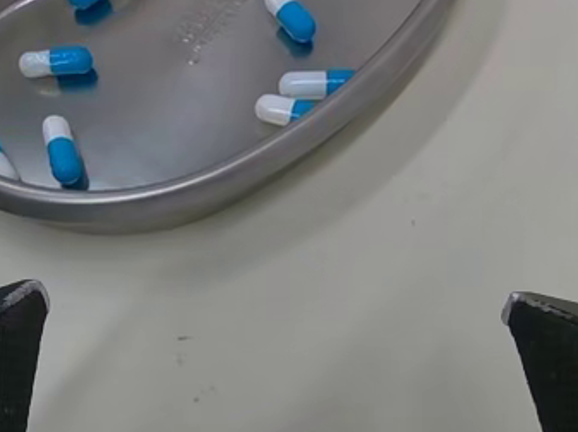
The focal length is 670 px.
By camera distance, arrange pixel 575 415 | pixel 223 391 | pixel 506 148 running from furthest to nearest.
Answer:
1. pixel 506 148
2. pixel 223 391
3. pixel 575 415

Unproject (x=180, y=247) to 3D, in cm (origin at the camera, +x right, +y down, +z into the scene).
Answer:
(-2.7, 0.8, 16.2)

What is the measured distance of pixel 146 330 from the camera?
15.2 centimetres

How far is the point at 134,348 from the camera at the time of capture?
0.149 meters

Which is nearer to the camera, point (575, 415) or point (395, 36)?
point (575, 415)

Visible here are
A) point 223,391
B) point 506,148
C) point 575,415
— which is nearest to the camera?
point 575,415

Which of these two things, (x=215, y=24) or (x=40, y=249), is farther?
(x=215, y=24)

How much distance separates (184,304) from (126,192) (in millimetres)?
31

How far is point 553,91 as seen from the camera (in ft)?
0.607

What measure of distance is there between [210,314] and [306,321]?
0.073 ft

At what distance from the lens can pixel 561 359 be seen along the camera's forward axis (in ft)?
0.296

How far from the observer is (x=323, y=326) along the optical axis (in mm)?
152

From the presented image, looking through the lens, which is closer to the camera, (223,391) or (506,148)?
(223,391)

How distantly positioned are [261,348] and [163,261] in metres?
0.033

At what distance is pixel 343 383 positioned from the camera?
0.145 meters

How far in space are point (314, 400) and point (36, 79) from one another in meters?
0.119

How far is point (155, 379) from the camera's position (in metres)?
0.145

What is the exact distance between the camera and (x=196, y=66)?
0.193 meters

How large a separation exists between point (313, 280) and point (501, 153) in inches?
2.34

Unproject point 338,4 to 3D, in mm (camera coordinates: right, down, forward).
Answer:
(14, -61, 202)

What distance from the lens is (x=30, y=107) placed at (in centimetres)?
18.2

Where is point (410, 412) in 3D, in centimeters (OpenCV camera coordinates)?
(2.5, 4.1, 14.0)

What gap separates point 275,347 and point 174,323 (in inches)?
0.95
